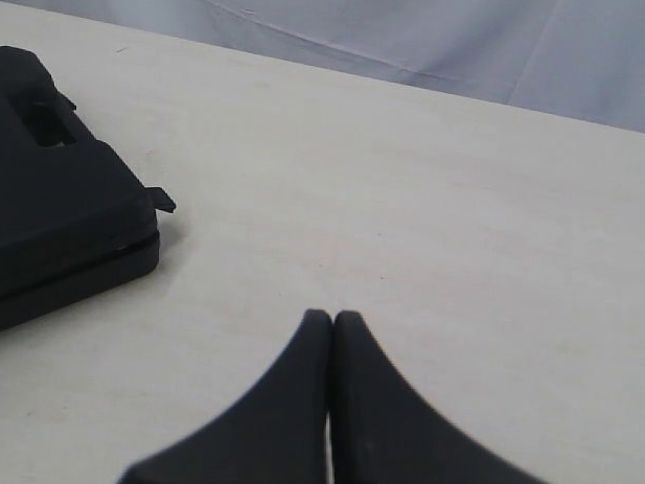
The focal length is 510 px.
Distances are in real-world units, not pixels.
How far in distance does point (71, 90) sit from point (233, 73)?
0.176 meters

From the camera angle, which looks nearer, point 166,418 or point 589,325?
point 166,418

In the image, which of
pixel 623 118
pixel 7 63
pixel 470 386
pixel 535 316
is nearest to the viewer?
pixel 470 386

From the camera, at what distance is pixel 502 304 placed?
36.8cm

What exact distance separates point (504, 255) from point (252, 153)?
0.237m

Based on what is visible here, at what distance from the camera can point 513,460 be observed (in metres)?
0.284

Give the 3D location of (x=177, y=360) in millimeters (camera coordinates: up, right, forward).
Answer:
(-68, -84, 303)

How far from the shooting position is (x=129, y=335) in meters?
0.313

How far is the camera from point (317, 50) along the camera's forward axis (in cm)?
101.9

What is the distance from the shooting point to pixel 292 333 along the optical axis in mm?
326

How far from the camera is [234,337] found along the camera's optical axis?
320 millimetres

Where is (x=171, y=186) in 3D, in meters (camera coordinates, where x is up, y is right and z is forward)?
(0.046, -0.124, 0.424)

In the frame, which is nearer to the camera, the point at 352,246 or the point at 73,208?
the point at 73,208

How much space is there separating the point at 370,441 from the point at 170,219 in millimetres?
351

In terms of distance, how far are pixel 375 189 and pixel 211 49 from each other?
337mm

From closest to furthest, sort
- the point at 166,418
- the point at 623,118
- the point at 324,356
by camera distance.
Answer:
1. the point at 324,356
2. the point at 166,418
3. the point at 623,118

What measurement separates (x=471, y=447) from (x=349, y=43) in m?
1.018

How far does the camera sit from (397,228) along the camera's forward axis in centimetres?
41.7

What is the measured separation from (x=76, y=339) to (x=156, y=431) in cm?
7.9

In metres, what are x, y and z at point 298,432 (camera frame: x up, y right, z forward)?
(-0.025, -0.003, 0.068)

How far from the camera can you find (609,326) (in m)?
0.366

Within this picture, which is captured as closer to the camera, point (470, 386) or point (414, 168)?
point (470, 386)

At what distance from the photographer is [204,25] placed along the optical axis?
3.297ft
